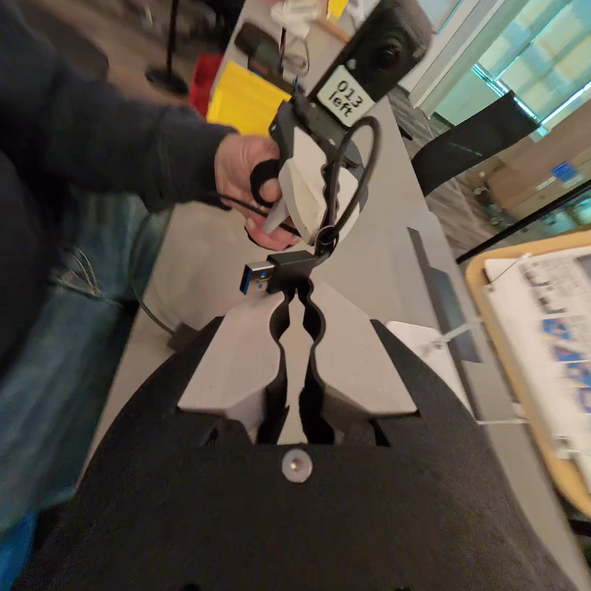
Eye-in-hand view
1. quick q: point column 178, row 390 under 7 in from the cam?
Yes
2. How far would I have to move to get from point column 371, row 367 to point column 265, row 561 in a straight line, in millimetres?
50 mm or so.
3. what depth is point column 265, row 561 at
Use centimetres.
About 3.8 cm from the camera.
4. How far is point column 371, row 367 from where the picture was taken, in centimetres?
The camera is 7.5 cm from point column 371, row 367.
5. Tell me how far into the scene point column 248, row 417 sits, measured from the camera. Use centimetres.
Roughly 6.8 cm.
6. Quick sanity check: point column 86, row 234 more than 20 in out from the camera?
No
